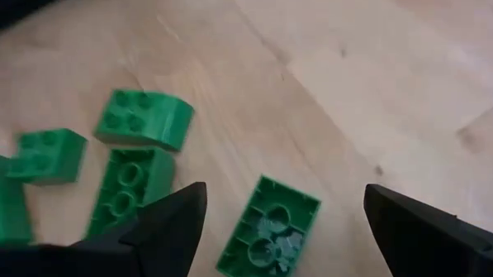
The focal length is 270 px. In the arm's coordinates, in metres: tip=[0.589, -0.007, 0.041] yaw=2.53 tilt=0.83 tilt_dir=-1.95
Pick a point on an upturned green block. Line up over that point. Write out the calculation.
Upturned green block: pixel (269, 234)
Where the gripper would land: (297, 204)
Offset right in the image ≈ -0.012 m
Offset up in the image ≈ -0.014 m
Image right, in the arm's axes = (cos(yaw), sin(yaw)) = (cos(2.53), sin(2.53)) = (-0.819, 0.574)
Image up, in the arm's axes = (-sin(yaw), cos(yaw)) = (-0.574, -0.819)
Move = offset right × image right + offset up × image up = -0.012 × (-0.819, 0.574) + (-0.014) × (-0.574, -0.819) = (0.018, 0.005) m
New position = tip + move = (0.589, -0.007) + (0.018, 0.005) = (0.607, -0.002) m
Distance to move = √(0.018² + 0.005²) = 0.019 m
Already lined up (within 0.02 m)? 0.019 < 0.02, so yes
